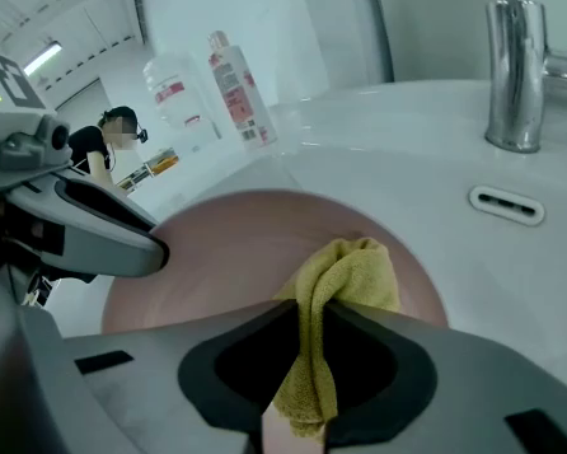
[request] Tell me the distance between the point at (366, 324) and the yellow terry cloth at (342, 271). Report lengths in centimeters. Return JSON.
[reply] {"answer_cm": 3.9}
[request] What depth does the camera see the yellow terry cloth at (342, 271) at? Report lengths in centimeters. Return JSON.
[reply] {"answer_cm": 10.7}
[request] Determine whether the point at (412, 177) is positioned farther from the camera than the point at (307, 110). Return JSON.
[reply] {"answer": false}
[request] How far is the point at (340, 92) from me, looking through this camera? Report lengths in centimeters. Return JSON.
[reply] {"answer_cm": 23.5}
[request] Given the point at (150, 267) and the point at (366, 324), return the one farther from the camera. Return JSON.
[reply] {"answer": "point at (150, 267)"}
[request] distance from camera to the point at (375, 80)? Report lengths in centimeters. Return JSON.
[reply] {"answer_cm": 29.6}
